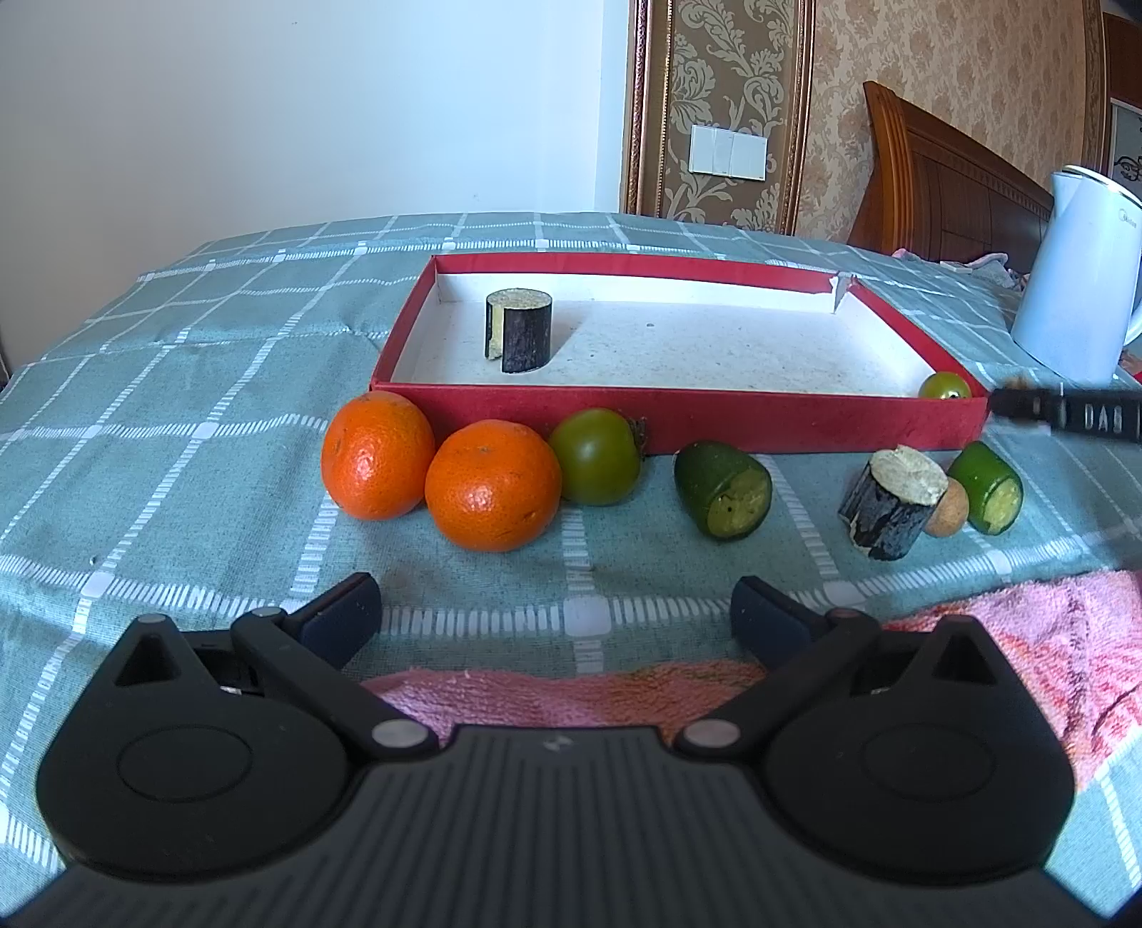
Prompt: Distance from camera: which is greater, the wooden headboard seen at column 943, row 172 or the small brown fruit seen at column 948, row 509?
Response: the wooden headboard

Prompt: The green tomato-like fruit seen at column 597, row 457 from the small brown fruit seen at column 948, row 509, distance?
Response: approximately 14.5 cm

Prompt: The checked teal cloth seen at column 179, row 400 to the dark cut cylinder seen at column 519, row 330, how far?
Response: approximately 19.6 cm

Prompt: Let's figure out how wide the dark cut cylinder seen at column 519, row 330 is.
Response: approximately 3.4 cm

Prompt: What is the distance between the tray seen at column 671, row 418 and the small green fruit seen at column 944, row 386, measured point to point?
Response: approximately 16.6 cm

